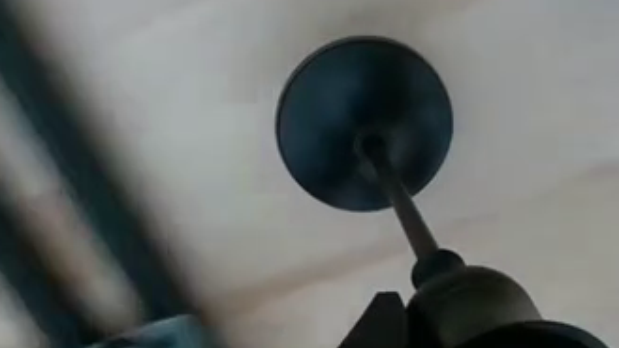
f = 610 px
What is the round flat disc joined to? A thin stem
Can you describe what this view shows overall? A dark metal object with a round, flat disc, a thin stem and a cup-like end is seen close up against a pale, wood-like surface. Blurry dark bands run diagonally along the left side, with a bluish item at the bottom left edge.
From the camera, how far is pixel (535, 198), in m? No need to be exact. About 0.28 m.
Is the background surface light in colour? Yes, it is a pale beige or whitish colour.
